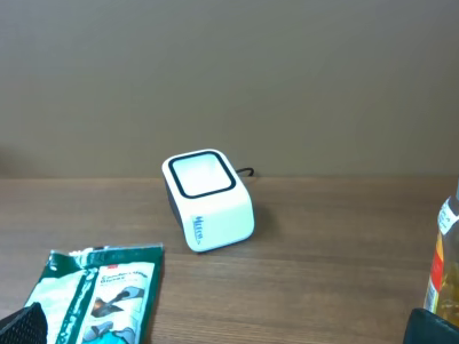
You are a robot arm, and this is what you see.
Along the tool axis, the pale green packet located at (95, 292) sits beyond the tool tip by 23 cm.
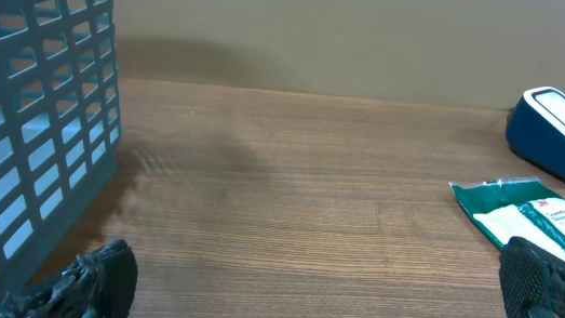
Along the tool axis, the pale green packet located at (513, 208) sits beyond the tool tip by 24 cm.
